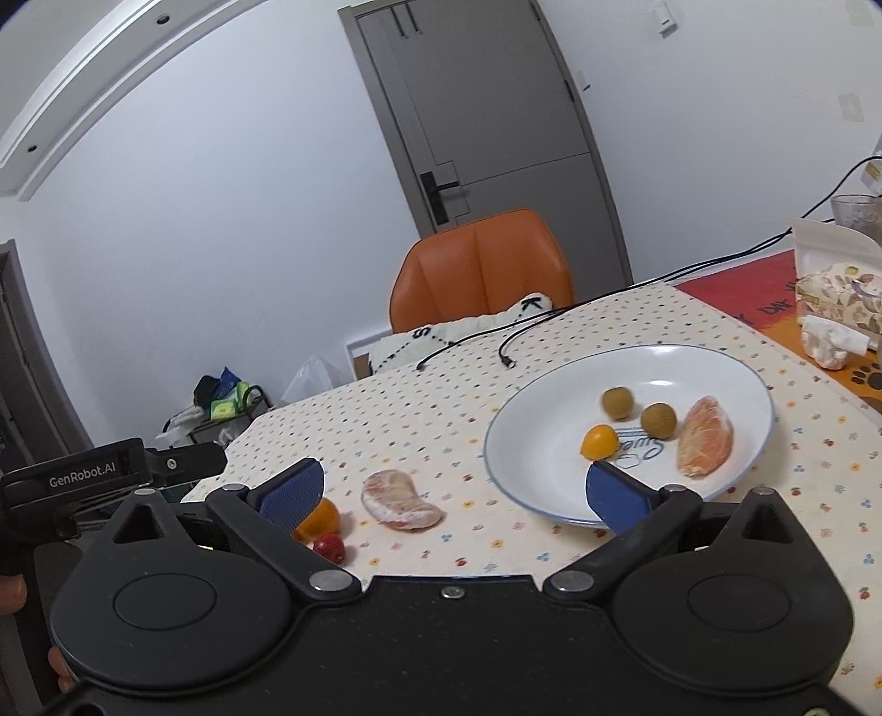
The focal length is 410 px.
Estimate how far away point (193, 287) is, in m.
1.736
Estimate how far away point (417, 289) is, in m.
1.036
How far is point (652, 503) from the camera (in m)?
0.088
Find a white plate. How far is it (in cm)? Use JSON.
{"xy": [528, 424], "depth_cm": 32.1}
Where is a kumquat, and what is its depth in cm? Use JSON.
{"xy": [600, 442], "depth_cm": 26.9}
